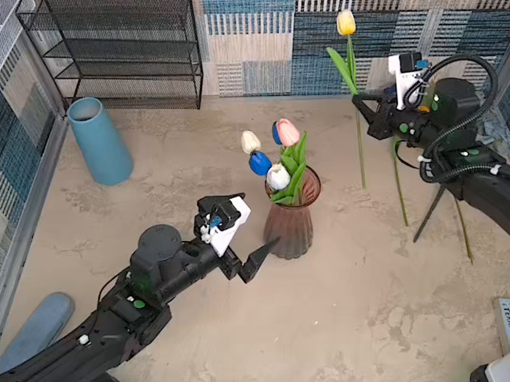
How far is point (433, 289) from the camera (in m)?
0.900
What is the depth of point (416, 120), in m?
0.747
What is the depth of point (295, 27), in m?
1.119
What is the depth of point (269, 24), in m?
1.110
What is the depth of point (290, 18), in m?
1.099
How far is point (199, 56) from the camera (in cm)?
112.1
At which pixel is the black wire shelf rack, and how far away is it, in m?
(132, 40), 1.132 m
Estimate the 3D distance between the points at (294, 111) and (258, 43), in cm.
20.5
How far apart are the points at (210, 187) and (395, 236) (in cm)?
42.6
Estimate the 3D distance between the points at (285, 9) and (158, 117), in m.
0.434
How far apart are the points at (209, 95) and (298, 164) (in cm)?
54.9
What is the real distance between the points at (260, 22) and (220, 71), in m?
0.184
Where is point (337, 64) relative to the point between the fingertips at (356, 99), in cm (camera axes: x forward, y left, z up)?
-3.4, 4.1, 6.0
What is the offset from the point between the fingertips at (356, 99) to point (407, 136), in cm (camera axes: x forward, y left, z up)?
-9.9, -6.5, -7.2
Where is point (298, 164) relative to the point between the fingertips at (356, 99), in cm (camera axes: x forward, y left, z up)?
-6.9, 11.5, -12.0
